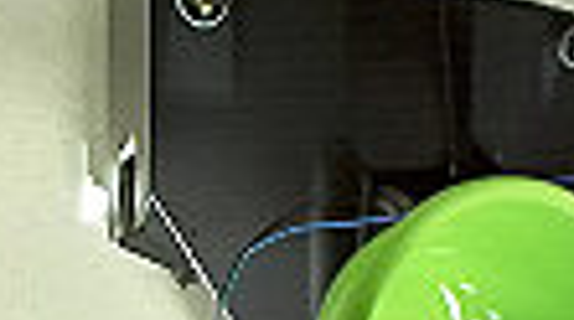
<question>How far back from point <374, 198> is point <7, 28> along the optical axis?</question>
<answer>~0.137 m</answer>
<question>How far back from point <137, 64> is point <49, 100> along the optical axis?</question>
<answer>~0.205 m</answer>
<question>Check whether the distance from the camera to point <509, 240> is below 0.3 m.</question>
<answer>Yes</answer>
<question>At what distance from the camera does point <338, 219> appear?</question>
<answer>~0.525 m</answer>
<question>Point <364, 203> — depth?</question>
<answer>~0.509 m</answer>
